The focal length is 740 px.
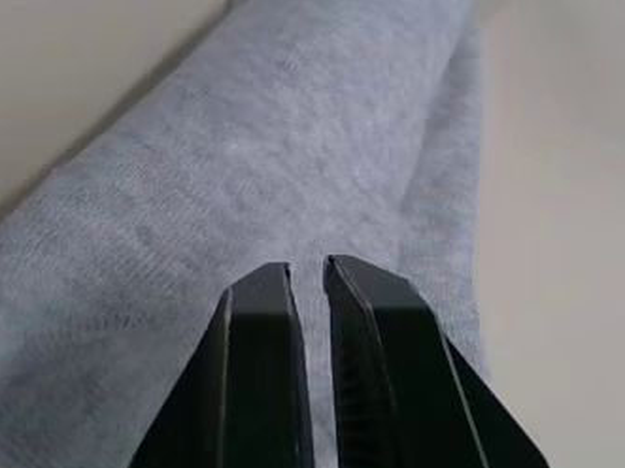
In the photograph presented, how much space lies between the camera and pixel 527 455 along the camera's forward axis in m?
0.07

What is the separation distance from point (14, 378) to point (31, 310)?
0.01m

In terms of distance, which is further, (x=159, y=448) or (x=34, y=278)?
(x=34, y=278)

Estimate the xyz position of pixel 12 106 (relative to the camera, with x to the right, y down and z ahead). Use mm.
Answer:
(-58, -24, 137)

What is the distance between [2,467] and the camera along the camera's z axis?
102 millimetres

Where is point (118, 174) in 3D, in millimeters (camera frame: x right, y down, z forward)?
(-33, -10, 123)

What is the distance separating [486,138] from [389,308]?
0.13m

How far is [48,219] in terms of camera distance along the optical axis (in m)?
0.12

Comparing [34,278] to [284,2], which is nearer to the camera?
[34,278]

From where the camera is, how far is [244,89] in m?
0.14

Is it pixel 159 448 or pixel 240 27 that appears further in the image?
pixel 240 27

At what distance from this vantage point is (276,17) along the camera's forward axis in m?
0.15

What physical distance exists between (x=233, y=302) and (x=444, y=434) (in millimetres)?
27

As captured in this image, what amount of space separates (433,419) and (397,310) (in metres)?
0.01

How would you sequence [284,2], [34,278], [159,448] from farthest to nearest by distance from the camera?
[284,2] > [34,278] > [159,448]

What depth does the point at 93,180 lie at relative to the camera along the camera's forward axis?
12.1 cm

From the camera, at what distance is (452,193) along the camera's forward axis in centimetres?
17.7

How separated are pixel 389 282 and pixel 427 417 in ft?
0.07

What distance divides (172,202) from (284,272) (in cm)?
4.2

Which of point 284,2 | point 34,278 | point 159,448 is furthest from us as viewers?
point 284,2

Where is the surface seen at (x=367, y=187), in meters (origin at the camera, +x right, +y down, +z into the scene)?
(0.011, -0.010, 0.154)

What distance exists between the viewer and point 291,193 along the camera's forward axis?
0.14 metres

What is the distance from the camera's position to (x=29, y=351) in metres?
0.11
